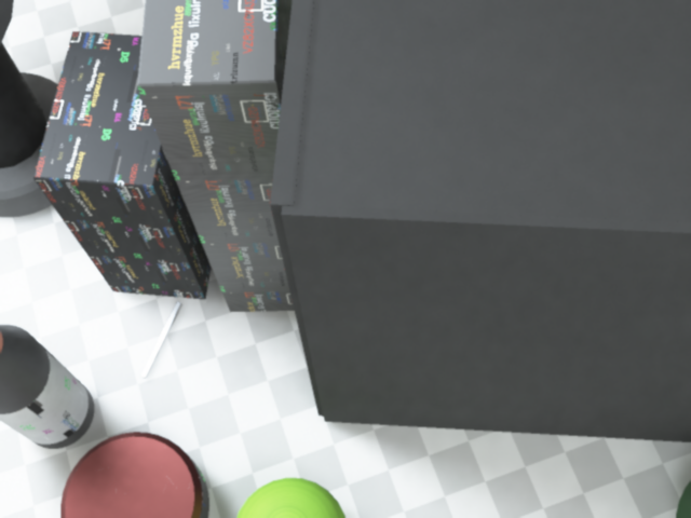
<question>What's the 3D distance the spot at (x=178, y=194) to the box at pixel (x=222, y=131)? Give it in cm. Format: JSON</question>
<answer>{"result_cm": 13.0}</answer>
<question>What's the 3D distance the spot at (x=87, y=241) to the spot at (x=532, y=296)? Give it in cm. Format: JSON</question>
<answer>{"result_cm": 29.8}</answer>
<question>What's the 3D distance the spot at (x=202, y=270) to the spot at (x=433, y=431)? Give it in cm. Format: JSON</question>
<answer>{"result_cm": 18.5}</answer>
<question>What's the 3D distance the spot at (x=235, y=240) to the spot at (x=241, y=283)? Give it in cm. Format: JSON</question>
<answer>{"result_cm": 6.5}</answer>
<question>Please report the distance between the lens and the box at pixel (x=222, y=131). Give it in cm. Format: JSON</question>
<answer>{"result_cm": 41.7}</answer>
<question>In terms of depth, which comes first from the camera: the spot at (x=532, y=296) or the spot at (x=433, y=431)? Format: JSON</question>
<answer>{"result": "spot at (x=532, y=296)"}</answer>
<question>distance camera the spot at (x=241, y=283)
Give it in cm. Format: JSON</question>
<answer>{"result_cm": 58.4}</answer>
